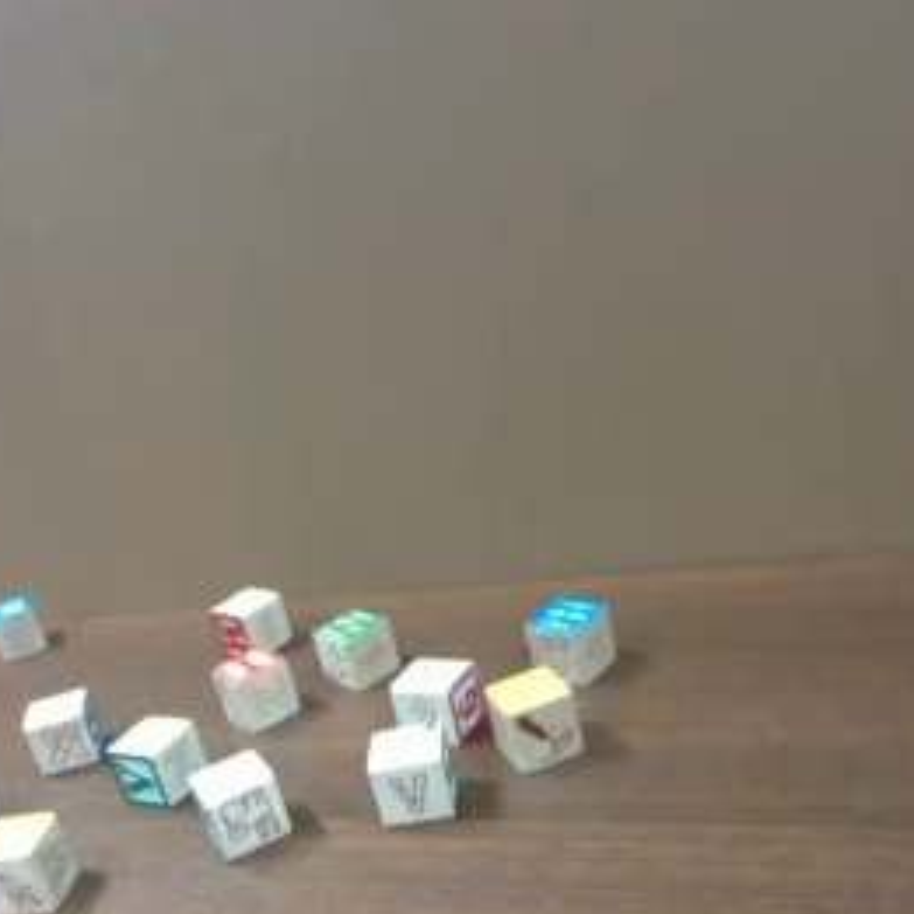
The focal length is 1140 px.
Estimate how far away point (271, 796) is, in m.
0.464
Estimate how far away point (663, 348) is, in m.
0.574
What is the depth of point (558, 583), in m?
0.641
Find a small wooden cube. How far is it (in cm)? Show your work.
Position in the image: (19, 856)
Edges: (1, 821), (47, 912)
Apparent size = sqrt((47 - 1)^2 + (912 - 821)^2) = 102 px
Actual size ≈ 4.2 cm
Distance = focal length * actual size / apparent size = 1140 * 4.2 / 102 = 46.9 cm
